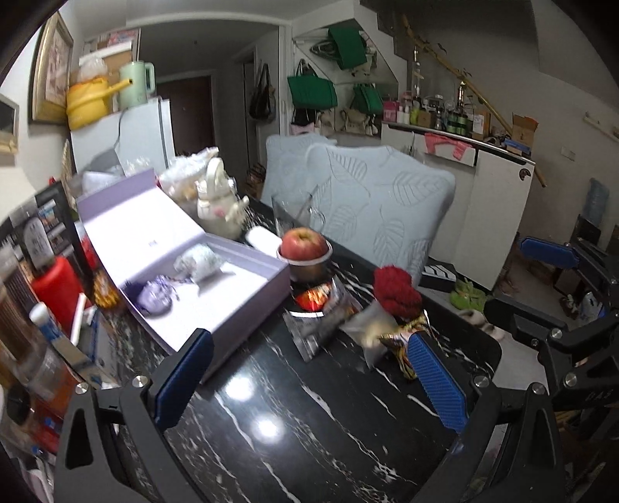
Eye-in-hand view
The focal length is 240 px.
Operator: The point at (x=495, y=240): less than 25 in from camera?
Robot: No
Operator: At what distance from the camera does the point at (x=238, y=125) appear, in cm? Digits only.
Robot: 287.7
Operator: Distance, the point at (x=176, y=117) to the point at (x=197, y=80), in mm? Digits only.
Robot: 705
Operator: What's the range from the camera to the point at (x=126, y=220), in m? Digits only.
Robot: 0.399
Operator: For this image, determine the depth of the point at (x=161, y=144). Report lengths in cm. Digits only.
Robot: 84.8
